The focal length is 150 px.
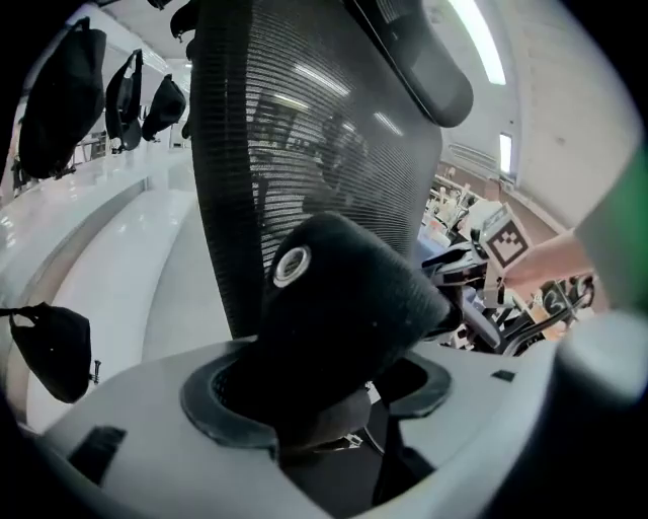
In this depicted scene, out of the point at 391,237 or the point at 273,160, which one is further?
the point at 391,237

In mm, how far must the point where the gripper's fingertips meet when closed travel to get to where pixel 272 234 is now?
88

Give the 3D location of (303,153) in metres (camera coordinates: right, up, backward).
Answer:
(-0.016, 0.088, -0.111)

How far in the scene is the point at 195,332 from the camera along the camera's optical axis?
56.7 centimetres

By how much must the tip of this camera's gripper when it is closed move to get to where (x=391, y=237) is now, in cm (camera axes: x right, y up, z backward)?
(12.2, 9.6, -16.5)

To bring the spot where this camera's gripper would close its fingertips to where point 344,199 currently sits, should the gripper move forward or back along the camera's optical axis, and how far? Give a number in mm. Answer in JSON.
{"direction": "forward", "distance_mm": 54}

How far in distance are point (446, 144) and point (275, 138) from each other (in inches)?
206.70

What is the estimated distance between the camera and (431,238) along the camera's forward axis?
90.2cm

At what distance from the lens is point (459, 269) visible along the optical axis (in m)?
0.196

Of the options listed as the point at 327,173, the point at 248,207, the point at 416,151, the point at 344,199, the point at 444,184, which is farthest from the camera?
the point at 444,184

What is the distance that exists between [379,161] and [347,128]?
6.9 centimetres

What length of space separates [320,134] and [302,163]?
3.4cm

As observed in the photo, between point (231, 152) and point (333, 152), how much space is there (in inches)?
3.71

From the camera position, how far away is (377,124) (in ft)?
0.483

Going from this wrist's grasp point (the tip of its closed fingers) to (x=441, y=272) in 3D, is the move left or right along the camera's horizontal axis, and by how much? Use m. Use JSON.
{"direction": "right", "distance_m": 0.188}

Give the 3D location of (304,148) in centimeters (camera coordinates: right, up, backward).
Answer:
(-1.5, 9.2, -10.9)

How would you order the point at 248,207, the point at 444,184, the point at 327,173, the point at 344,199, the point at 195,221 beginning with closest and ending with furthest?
the point at 248,207 → the point at 327,173 → the point at 344,199 → the point at 195,221 → the point at 444,184

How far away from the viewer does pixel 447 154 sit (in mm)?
3096

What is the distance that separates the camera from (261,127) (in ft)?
0.261

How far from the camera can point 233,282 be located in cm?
10.8

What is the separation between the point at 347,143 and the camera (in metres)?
0.135

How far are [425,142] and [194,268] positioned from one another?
121.2cm

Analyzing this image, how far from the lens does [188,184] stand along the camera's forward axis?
121.8 centimetres

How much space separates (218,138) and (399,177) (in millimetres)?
248

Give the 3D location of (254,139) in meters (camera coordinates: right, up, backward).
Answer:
(-0.045, 0.079, -0.080)

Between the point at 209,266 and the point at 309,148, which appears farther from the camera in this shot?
the point at 209,266

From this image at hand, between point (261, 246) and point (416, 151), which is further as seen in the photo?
point (416, 151)
